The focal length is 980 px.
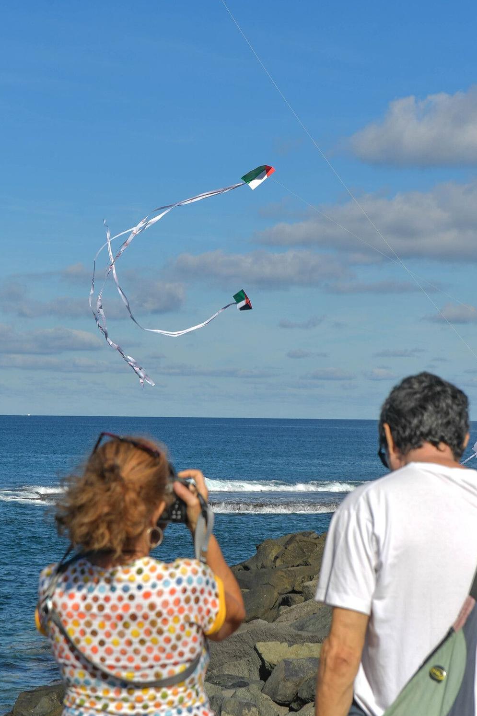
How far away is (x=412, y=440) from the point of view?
289 centimetres

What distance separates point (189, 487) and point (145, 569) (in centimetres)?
31

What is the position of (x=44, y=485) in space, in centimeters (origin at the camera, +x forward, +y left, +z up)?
(5934, 1166, -765)

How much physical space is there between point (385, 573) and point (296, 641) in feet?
35.7

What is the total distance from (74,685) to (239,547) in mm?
31239

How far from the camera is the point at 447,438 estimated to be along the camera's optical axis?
9.44 feet

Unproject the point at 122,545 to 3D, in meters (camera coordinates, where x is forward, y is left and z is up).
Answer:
(2.53, 0.30, -0.48)

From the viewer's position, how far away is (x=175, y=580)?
2.55 metres

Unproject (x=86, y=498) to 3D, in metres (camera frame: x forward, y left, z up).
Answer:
(2.50, 0.39, -0.36)

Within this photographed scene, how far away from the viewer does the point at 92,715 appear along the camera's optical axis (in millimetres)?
2544

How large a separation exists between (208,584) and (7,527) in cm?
3602

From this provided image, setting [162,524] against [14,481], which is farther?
[14,481]

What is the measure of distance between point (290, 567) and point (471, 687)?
68.8ft

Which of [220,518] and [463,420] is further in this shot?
[220,518]

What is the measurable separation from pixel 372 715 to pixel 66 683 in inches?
33.2

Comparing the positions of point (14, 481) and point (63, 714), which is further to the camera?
point (14, 481)

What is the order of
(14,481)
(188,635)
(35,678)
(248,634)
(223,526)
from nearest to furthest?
(188,635) < (248,634) < (35,678) < (223,526) < (14,481)

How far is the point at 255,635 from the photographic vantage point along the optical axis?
13.4 m

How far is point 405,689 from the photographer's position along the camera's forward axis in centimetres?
266

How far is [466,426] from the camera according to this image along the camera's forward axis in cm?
288

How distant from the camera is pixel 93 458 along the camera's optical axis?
259cm

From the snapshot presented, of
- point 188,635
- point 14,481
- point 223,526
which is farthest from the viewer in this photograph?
point 14,481

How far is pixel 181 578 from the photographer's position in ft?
8.39
